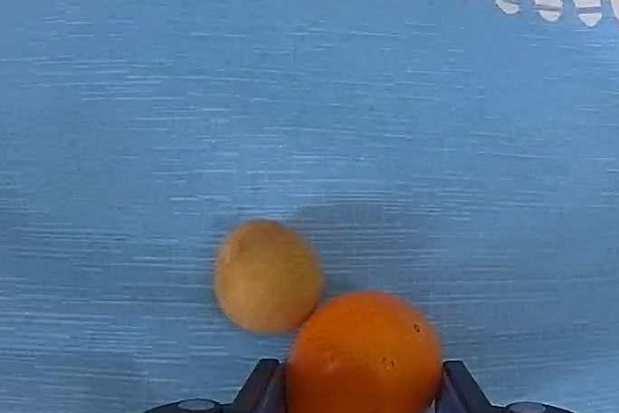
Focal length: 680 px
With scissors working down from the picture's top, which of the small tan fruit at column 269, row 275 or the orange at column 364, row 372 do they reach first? the small tan fruit
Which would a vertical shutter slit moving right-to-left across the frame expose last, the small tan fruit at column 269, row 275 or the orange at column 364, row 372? the small tan fruit
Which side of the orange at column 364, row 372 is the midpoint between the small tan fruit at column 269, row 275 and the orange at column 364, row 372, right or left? left
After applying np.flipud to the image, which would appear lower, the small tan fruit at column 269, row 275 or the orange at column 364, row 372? the small tan fruit
